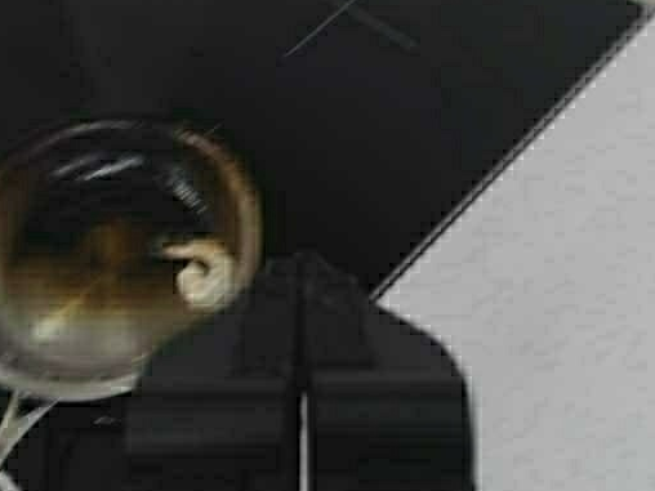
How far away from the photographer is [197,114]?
60.0 centimetres

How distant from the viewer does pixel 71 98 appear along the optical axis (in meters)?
0.614

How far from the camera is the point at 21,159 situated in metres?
0.542

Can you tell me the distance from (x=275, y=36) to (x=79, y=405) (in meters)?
0.311

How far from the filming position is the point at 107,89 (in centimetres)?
61.7

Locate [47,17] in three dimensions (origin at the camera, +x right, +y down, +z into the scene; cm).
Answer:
(-22.4, -18.3, 65.7)

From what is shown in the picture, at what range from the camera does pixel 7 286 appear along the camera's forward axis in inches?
20.41

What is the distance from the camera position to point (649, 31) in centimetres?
62.3

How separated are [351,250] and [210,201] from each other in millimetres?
98

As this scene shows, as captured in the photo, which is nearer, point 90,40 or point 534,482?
point 534,482

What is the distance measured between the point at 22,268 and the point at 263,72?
22.4 centimetres

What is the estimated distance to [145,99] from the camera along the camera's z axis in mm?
610

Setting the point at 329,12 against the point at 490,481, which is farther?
the point at 329,12

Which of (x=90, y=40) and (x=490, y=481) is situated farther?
(x=90, y=40)

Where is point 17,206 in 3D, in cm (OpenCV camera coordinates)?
(-20.1, -2.5, 53.5)

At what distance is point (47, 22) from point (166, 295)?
27.3 centimetres

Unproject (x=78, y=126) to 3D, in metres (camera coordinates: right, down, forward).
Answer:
(-0.167, -0.080, 0.554)

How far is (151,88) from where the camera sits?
61.5 centimetres

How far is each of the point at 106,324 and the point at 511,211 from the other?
0.272 meters

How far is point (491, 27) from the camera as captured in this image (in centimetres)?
62.8
